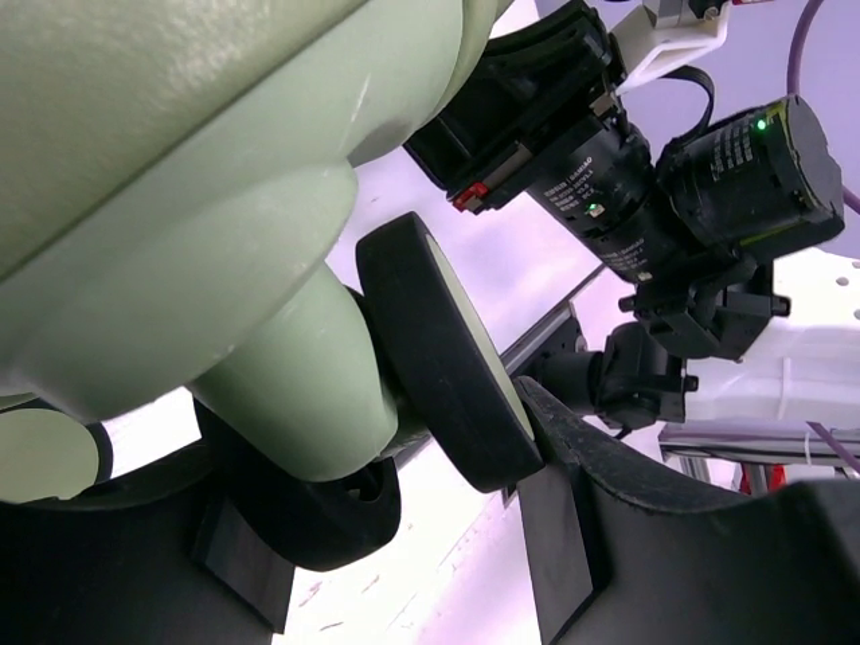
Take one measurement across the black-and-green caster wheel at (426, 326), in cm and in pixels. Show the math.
Real span ≈ 5.1 cm
Edge pixels: (375, 231), (511, 483)
Span in the image = √((511 - 375)² + (483 - 231)²) = 286 px
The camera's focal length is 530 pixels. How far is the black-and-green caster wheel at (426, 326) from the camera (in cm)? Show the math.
Distance = focal length · real span / span in the image = 530 · 5.1 / 286 = 9.5 cm
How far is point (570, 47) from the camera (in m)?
0.231
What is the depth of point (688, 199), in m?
0.260
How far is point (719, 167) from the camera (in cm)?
24.6
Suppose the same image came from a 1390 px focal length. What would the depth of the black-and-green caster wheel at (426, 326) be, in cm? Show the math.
Distance = focal length · real span / span in the image = 1390 · 5.1 / 286 = 24.8 cm
